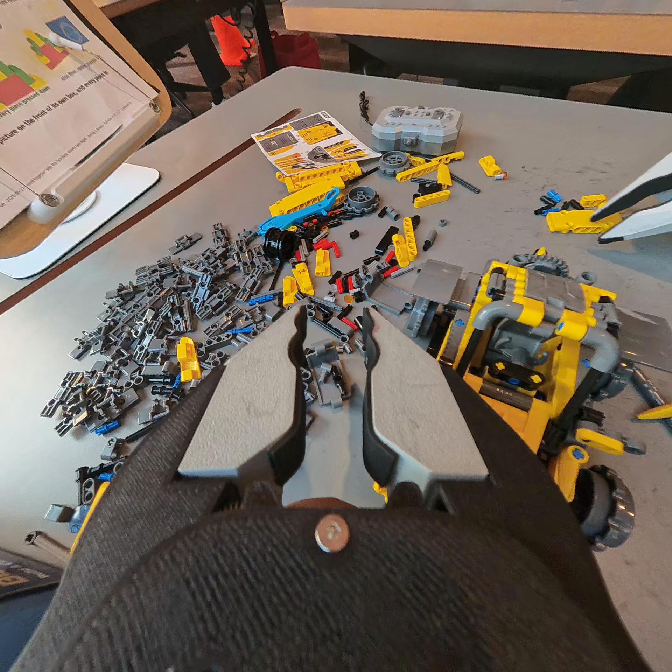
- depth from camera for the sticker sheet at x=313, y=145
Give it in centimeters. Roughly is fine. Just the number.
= 40
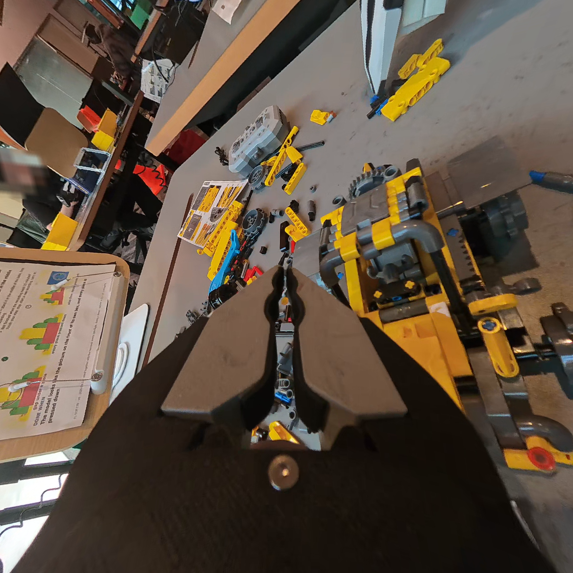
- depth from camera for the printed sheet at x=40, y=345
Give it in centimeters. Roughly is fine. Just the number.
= 36
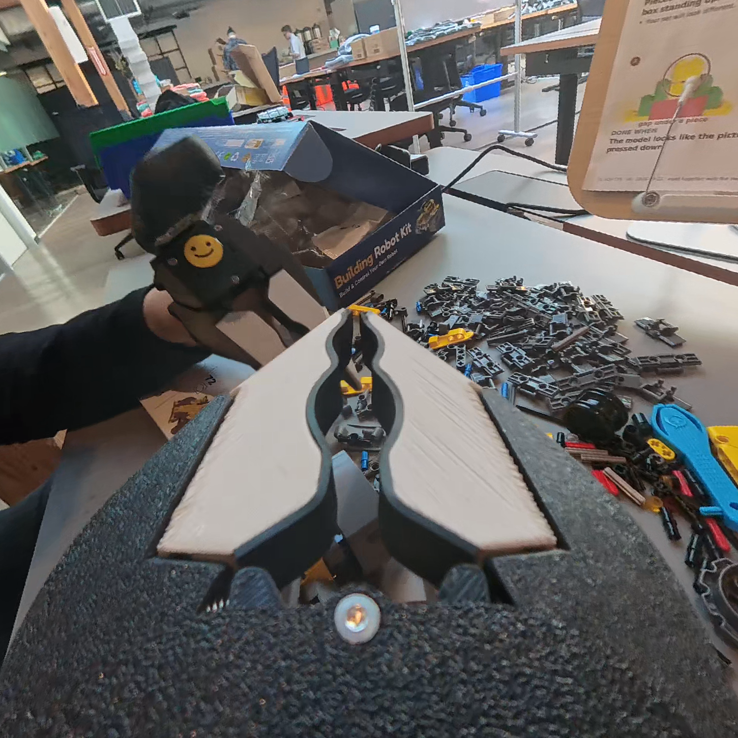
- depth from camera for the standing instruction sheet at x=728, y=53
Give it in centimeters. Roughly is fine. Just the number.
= 31
